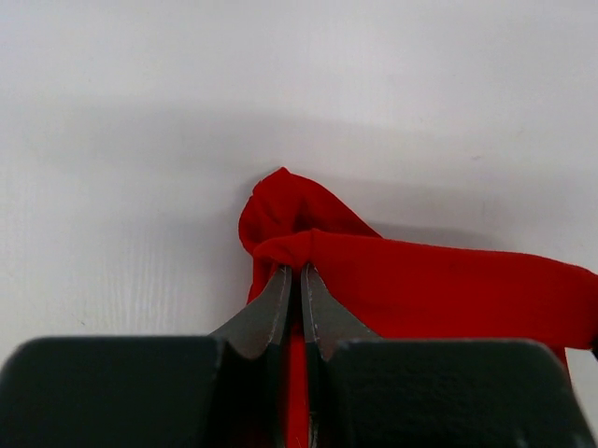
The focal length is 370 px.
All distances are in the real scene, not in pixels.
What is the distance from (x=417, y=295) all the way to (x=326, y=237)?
0.05 metres

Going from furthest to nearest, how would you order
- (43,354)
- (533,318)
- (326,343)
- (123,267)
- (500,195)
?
(500,195)
(123,267)
(533,318)
(326,343)
(43,354)

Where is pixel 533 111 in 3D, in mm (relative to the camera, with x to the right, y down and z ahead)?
(154, -79, 240)

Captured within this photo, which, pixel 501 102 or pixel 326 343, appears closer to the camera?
pixel 326 343

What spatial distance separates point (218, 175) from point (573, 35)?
0.26 metres

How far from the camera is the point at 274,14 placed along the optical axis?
227 millimetres

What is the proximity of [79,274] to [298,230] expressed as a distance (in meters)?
0.13

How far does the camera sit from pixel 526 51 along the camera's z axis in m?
0.24

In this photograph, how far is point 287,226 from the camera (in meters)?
0.20

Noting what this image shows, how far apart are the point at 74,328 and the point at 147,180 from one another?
3.70 inches

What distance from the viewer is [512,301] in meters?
0.16

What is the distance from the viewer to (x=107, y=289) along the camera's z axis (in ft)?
0.69

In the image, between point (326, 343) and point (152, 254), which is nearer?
point (326, 343)

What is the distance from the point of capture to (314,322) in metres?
0.09

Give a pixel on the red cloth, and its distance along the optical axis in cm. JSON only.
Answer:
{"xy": [420, 290], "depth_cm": 15.0}

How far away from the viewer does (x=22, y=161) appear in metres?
0.21

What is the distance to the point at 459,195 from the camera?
23.1 centimetres

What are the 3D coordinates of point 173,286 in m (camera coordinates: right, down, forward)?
(-0.074, 0.033, 0.213)
